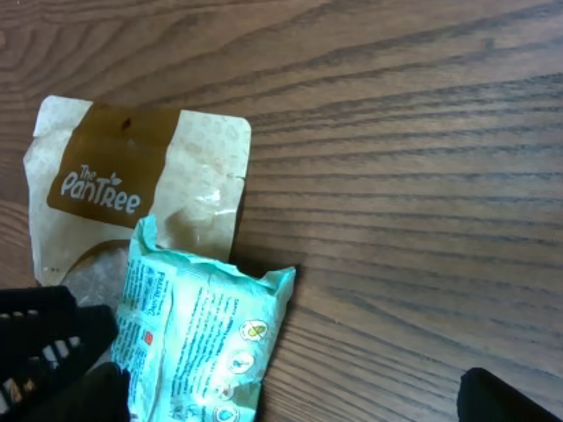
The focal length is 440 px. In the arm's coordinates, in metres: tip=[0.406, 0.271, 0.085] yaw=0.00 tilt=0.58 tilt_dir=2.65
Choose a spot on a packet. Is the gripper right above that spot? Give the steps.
Packet: at (199, 312)
Spot straight below the gripper: (425, 284)
Offset right in the image ~ -0.085 m
Offset up in the image ~ -0.017 m
Image right, in the arm's axes = (cos(yaw), sin(yaw)) = (cos(0.00), sin(0.00)) = (1.000, 0.000)
Image up, in the arm's axes = (-sin(yaw), cos(yaw)) = (0.000, 1.000)
Move = offset right * image right + offset up * image up = -0.085 * (1.000, 0.000) + (-0.017) * (0.000, 1.000) = (-0.085, -0.017) m
Goal = tip + move = (0.406, 0.271) + (-0.085, -0.017) = (0.321, 0.254) m
Length of the move = sqrt((-0.085)**2 + (-0.017)**2) = 0.087 m
Lined up (within 0.02 m)? 0.087 >= 0.02, so no
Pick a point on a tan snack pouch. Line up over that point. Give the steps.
Tan snack pouch: at (122, 162)
Spot straight below the gripper: (425, 284)
Offset right in the image ~ -0.156 m
Offset up in the image ~ 0.044 m
Image right, in the arm's axes = (cos(yaw), sin(yaw)) = (cos(0.00), sin(0.00)) = (1.000, 0.000)
Image up, in the arm's axes = (-sin(yaw), cos(yaw)) = (0.000, 1.000)
Move = offset right * image right + offset up * image up = -0.156 * (1.000, 0.000) + 0.044 * (0.000, 1.000) = (-0.156, 0.044) m
Goal = tip + move = (0.406, 0.271) + (-0.156, 0.044) = (0.250, 0.315) m
Length of the move = sqrt((-0.156)**2 + 0.044**2) = 0.162 m
Lined up to begin with (within 0.02 m)? 0.162 >= 0.02, so no
